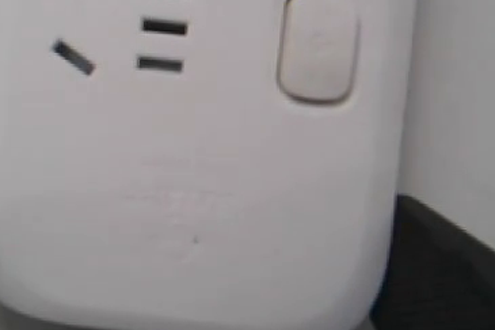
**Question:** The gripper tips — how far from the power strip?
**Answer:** 3.4 centimeters.

